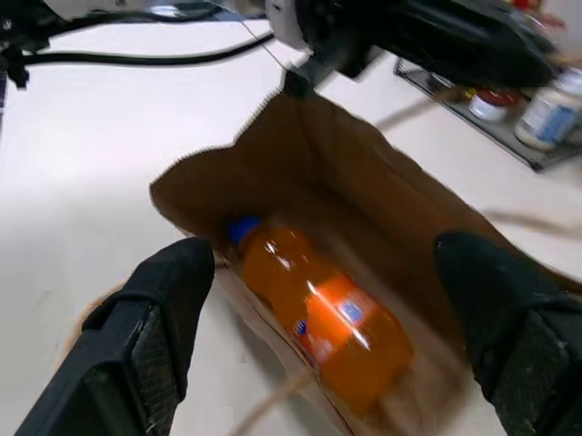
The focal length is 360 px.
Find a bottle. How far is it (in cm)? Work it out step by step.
Location: (348, 335)
Edge pixels: (286, 330), (345, 275)
Size in pixels = √((345 − 286)² + (330 − 275)²) = 81 px
True size ≈ 5.4 cm
Distance from the camera = focal length × true size ÷ size in pixels = 360 × 5.4 ÷ 81 = 24.0 cm
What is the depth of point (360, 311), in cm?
22.7
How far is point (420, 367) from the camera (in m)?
0.257
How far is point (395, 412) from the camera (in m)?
0.234
